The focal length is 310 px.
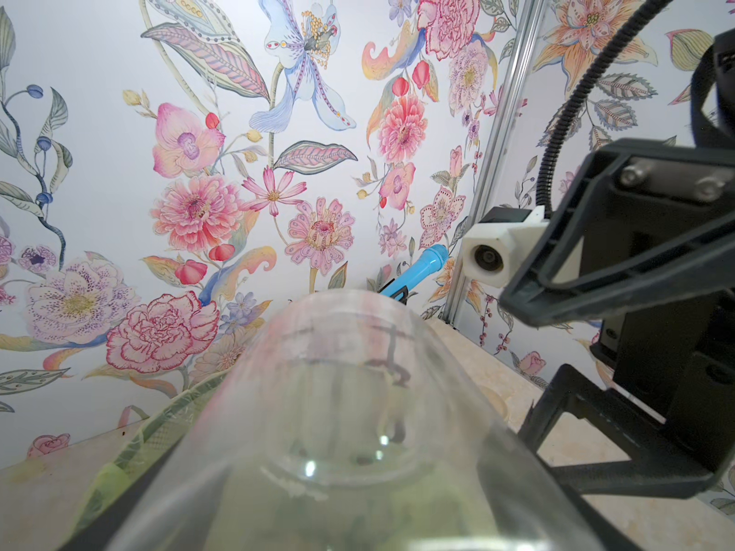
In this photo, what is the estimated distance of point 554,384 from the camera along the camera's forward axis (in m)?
0.18

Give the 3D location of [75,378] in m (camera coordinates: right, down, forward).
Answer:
(-0.417, 0.137, 0.422)

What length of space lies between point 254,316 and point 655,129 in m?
0.81

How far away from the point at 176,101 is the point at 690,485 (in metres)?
0.53

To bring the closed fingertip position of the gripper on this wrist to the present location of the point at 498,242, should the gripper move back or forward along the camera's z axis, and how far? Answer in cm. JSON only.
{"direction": "forward", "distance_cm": 9.1}

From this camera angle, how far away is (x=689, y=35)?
21.54 inches

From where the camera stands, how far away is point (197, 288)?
1.578 ft

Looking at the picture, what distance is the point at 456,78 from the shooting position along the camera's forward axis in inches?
25.97

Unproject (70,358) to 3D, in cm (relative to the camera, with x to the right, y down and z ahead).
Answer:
(-41.3, 10.8, 41.0)

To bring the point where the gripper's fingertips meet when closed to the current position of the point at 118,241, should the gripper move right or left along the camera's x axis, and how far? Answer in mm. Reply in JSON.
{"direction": "left", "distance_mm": 327}

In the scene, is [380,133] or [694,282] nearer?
[694,282]

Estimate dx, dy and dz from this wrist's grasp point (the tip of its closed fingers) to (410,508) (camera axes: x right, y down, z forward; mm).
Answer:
(12, -11, -42)

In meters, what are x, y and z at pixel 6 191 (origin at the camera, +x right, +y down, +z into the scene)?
(-0.393, -0.086, 0.313)

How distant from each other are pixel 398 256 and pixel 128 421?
60.2cm

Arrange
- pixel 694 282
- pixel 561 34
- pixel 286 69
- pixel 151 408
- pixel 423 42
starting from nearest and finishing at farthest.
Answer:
1. pixel 694 282
2. pixel 286 69
3. pixel 151 408
4. pixel 423 42
5. pixel 561 34

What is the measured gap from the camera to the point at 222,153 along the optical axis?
0.43m

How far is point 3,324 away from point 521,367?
1.01 metres

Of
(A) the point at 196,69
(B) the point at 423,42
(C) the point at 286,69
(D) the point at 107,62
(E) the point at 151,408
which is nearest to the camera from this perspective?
(D) the point at 107,62

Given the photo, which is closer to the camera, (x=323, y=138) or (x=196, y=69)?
(x=196, y=69)

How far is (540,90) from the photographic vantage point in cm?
72.9

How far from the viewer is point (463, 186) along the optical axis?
81.6 cm

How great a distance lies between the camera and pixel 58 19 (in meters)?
0.29

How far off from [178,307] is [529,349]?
0.82 m

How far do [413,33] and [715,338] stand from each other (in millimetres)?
613

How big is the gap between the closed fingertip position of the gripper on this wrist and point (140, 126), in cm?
44.4

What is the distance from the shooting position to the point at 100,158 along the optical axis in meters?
0.35

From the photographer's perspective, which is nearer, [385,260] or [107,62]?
[107,62]
